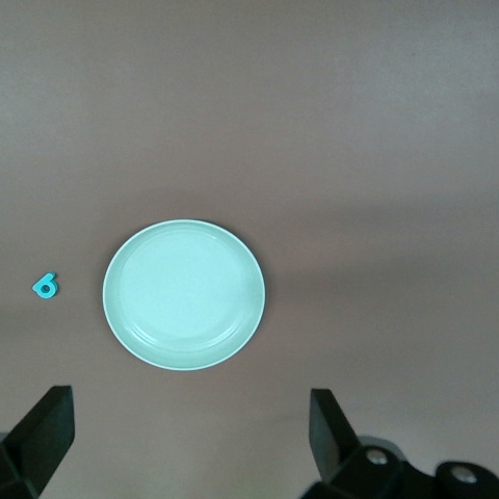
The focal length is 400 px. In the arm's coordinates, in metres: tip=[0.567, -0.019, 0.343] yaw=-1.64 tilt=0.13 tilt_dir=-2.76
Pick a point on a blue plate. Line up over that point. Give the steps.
Blue plate: pixel (185, 288)
Spot straight below the gripper: (193, 236)
Error right in the image: about -0.012 m
Error up in the image: about -0.068 m
Image right, in the arm's axes = (cos(yaw), sin(yaw)) = (cos(-1.64), sin(-1.64)) = (-0.069, -0.998)
Image up, in the arm's axes = (-sin(yaw), cos(yaw)) = (0.998, -0.069)
Move = error right * image right + error up * image up = -0.012 * (-0.069, -0.998) + (-0.068) * (0.998, -0.069) = (-0.067, 0.017) m
Goal = tip + move = (0.567, -0.019) + (-0.067, 0.017) = (0.500, -0.002) m
Length of the move = sqrt((-0.067)^2 + 0.017^2) = 0.069 m
Lined up already (within 0.02 m)? 0.069 >= 0.02, so no
